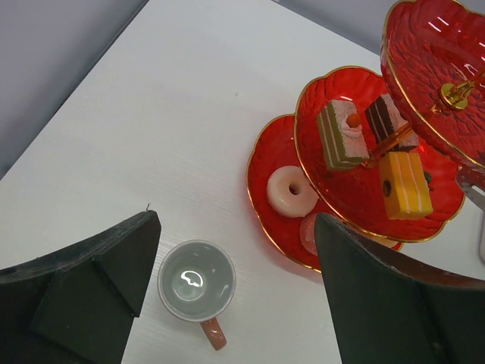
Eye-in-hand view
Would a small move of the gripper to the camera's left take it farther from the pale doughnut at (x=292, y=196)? yes
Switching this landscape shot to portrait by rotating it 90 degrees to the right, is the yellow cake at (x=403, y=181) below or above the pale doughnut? below
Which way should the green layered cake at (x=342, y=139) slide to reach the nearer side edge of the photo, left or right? right
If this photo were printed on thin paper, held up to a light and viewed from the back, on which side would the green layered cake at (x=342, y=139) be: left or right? left
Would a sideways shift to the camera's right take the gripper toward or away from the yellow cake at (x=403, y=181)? toward
